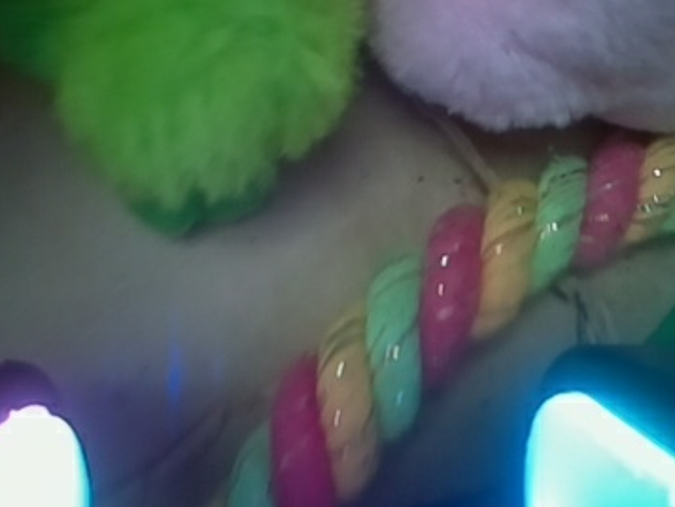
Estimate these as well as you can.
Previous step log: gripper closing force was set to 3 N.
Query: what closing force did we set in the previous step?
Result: The closing force was set to 3 N.
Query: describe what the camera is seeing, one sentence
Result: A close-up of a fuzzy green object, a pale fuzzy object and a shiny multicoloured twisted item on a greyish surface, with glowing gripper tips at the bottom corners.
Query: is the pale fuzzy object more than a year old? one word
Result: Unknown
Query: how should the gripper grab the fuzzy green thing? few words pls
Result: Gentle, wide squeeze
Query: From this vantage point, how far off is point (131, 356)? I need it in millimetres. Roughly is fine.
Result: It's 101 mm away.
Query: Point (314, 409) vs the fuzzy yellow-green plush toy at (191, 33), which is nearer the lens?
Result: Going with the fuzzy yellow-green plush toy at (191, 33).
